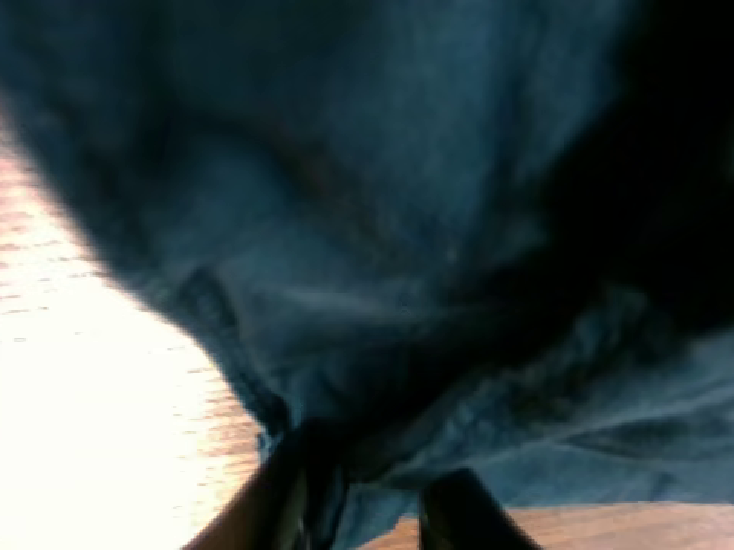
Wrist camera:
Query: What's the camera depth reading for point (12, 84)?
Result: 7.4 centimetres.
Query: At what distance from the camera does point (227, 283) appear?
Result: 9.2 centimetres.
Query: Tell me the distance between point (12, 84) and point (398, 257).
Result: 6.7 centimetres.
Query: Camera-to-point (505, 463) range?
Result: 12.2 centimetres.
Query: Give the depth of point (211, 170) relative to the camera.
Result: 8.4 centimetres.
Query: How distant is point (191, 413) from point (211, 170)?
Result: 5.3 centimetres.
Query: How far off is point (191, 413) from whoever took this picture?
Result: 10.5 centimetres.
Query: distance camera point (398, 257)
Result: 9.4 centimetres.
